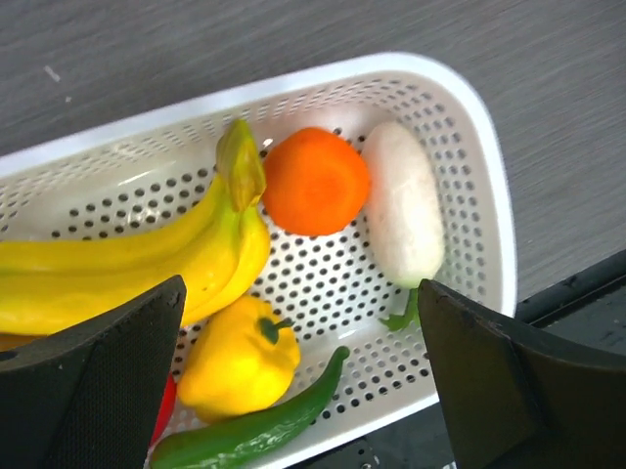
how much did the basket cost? can't tell from the photo
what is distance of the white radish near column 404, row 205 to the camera 27.0 cm.
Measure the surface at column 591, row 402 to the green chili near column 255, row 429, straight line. 24.1 cm.
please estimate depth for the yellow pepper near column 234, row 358 25.4 cm.
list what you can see white basket, bananas, round orange item, white radish, yellow pepper, long green vegetable, part of something red, dark gripper fingers
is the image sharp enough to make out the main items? Yes, it's a bit soft and low-res but the main items are clear.
